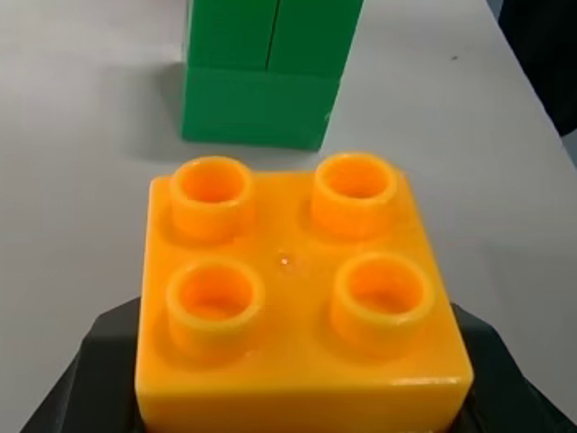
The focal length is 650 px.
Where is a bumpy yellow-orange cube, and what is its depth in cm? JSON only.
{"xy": [305, 369], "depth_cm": 6.4}
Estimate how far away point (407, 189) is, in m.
0.080
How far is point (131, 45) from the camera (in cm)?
16.1
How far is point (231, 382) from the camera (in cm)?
6.3
